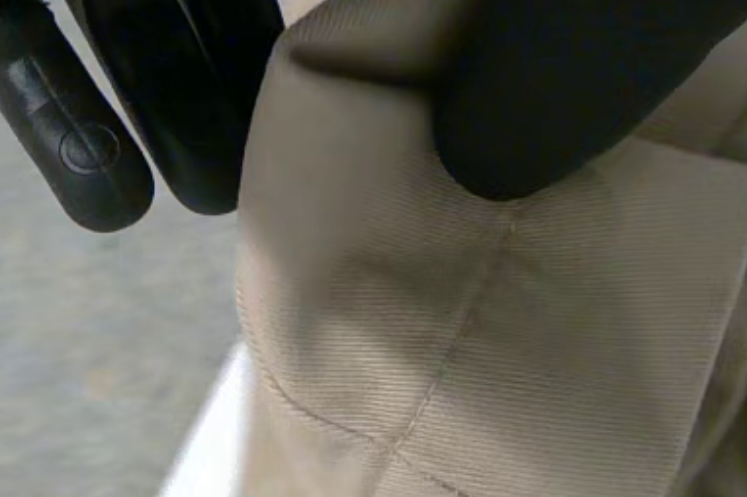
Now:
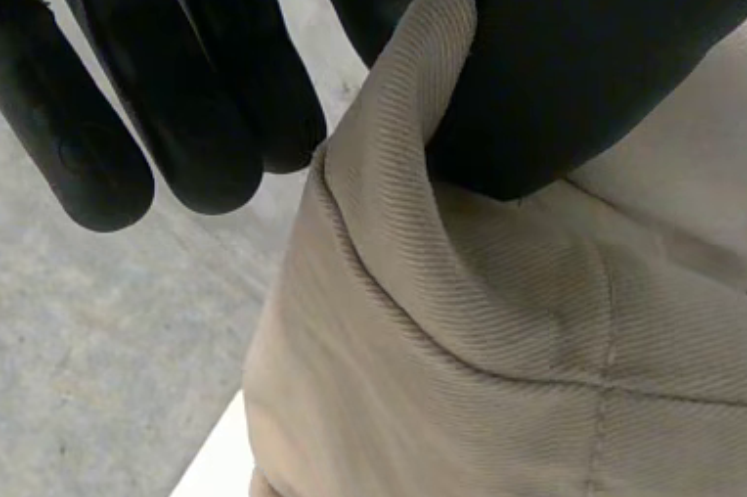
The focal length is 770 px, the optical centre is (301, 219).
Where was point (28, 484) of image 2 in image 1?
[71, 292]
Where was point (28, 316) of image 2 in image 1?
hidden
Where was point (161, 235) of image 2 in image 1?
out of view
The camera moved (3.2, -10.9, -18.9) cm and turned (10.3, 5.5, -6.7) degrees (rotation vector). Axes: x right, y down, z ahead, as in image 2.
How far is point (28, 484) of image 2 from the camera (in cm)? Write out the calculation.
Same point in image 1: (71, 292)
Lens distortion: small
With the camera's turn undone = (71, 292) rotated by (-10.3, -5.5, 6.7) degrees = (-37, 406)
Parallax in y = 406 - 484 = -78 px
Pixels from centre = 406 - 219 = 187 px
Depth = (focal length × move down - pixels from centre × move ahead) / parallax = (770 × (-10.9) - 187 × (-18.9)) / (-78) = (-8393 - (-3534.3)) / (-78) = -4858.7 / (-78) = 62.3 cm
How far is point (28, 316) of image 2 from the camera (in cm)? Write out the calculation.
Same point in image 1: hidden, so can't triangulate
Depth by eye ≈ 62.6 cm
